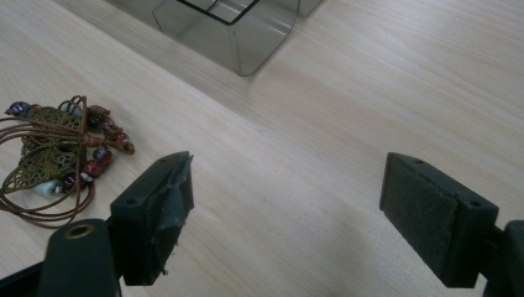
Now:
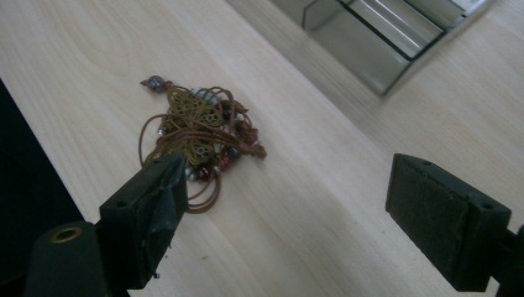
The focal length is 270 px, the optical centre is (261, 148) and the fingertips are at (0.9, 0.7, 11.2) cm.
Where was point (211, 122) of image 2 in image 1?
[71, 129]
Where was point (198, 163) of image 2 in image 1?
[59, 173]
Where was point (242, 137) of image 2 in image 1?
[108, 138]
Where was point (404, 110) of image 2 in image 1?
[271, 84]
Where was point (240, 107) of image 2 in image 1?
[101, 110]
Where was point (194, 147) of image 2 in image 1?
[55, 158]
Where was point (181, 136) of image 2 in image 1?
[41, 151]
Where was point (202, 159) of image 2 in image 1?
[63, 167]
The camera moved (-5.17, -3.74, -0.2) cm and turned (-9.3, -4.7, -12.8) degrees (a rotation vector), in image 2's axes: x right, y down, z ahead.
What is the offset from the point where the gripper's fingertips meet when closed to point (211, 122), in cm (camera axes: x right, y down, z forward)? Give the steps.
Same point in image 1: (71, 129)
Lens distortion: small
Corrected for the turn = (71, 129) rotated by (9.3, 4.7, 12.8) degrees = (110, 47)
Disparity in x = 110 - 211 = -101 px
Pixels from centre = 110 - 261 = -151 px
Depth = (focal length * move right - pixels from centre * move ahead) / disparity = (270 * (-5.17) - (-151) * (-0.2)) / (-101) = (-1395.9 - 30.2) / (-101) = -1426.1 / (-101) = 14.1 cm
Right of the camera = (x - centre x) * depth / focal length = (211 - 261) * 14.1 / 270 = -2.6 cm
Down from the camera = (y - centre y) * depth / focal length = (122 - 148) * 14.1 / 270 = -1.4 cm
From the fingertips = (right, down, depth) - fingertips = (-2.6, -1.4, 14.1) - (0.9, 0.7, 11.2) = (-3.5, -2.1, 2.9) cm
Would the fingertips close on that exact spot? no
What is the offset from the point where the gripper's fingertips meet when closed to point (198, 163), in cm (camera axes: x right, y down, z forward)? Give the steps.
Same point in image 1: (59, 173)
Lens distortion: small
Corrected for the turn = (59, 173) rotated by (9.3, 4.7, 12.8) degrees = (94, 88)
Disparity in x = 94 - 198 = -104 px
Pixels from centre = 94 - 261 = -167 px
Depth = (focal length * move right - pixels from centre * move ahead) / disparity = (270 * (-5.17) - (-167) * (-0.2)) / (-104) = (-1395.9 - 33.4) / (-104) = -1429.3 / (-104) = 13.7 cm
Right of the camera = (x - centre x) * depth / focal length = (198 - 261) * 13.7 / 270 = -3.2 cm
Down from the camera = (y - centre y) * depth / focal length = (163 - 148) * 13.7 / 270 = 0.8 cm
From the fingertips = (right, down, depth) - fingertips = (-3.2, 0.8, 13.7) - (0.9, 0.7, 11.2) = (-4.1, 0.1, 2.5) cm
Would the fingertips close on that exact spot? no
